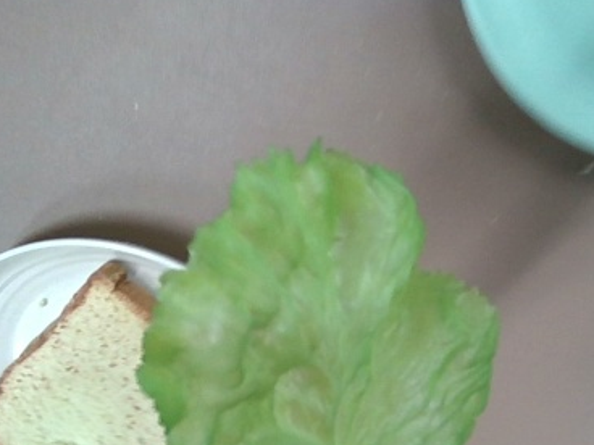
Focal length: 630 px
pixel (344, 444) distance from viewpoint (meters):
0.142
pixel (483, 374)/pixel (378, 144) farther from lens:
pixel (378, 144)
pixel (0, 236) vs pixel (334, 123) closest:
pixel (334, 123)
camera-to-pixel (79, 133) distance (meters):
0.328
